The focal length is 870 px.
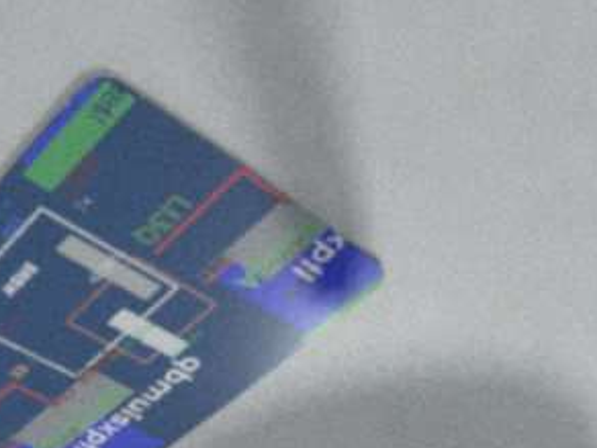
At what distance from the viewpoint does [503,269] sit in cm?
13.3

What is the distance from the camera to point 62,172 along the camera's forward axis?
0.104 metres

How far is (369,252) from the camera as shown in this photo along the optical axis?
125 mm

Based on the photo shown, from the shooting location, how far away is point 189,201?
0.365 ft

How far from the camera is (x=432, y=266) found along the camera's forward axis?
0.425 ft

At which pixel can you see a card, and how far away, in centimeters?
(88,316), 12.1 centimeters
